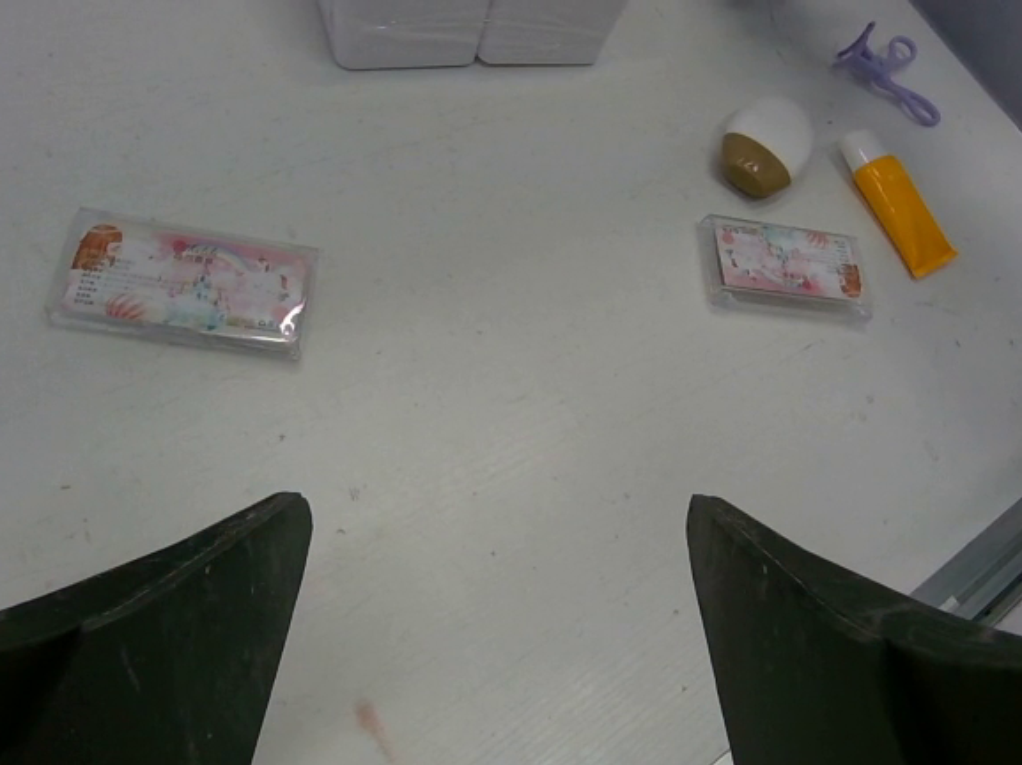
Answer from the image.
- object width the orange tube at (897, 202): 0.03 meters
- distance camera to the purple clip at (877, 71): 0.55 meters
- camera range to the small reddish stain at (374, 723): 0.31 meters
